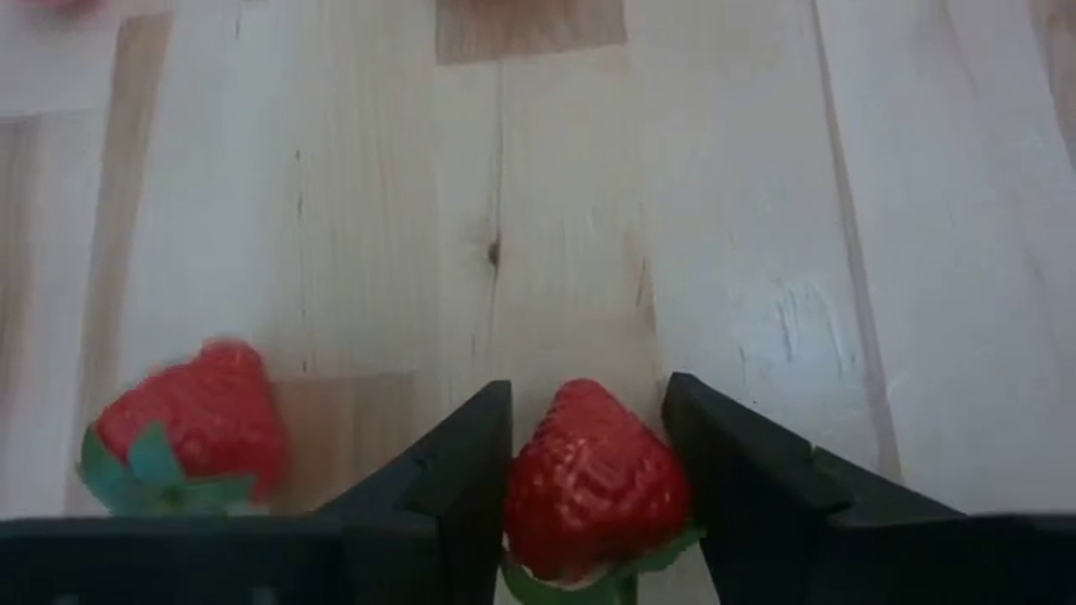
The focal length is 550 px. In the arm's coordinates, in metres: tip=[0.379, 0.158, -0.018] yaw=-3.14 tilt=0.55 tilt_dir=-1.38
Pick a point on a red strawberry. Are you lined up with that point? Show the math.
Red strawberry: pixel (592, 479)
Spot straight below the gripper: (593, 398)
Gap right in the image ≈ 0.001 m
Gap up in the image ≈ -0.012 m
Image right, in the arm's axes = (cos(yaw), sin(yaw)) = (cos(-3.14), sin(-3.14)) = (-1.000, -0.002)
Image up, in the arm's axes = (-sin(yaw), cos(yaw)) = (0.002, -1.000)
Move = gap right × image right + gap up × image up = 0.001 × (-1.000, -0.002) + (-0.012) × (0.002, -1.000) = (-0.001, 0.012) m
New position = tip + move = (0.379, 0.158) + (-0.001, 0.012) = (0.378, 0.170) m
Distance to move = √((-0.001)² + 0.012²) = 0.012 m
Lined up (within 0.02 m)? 0.012 < 0.02, so yes
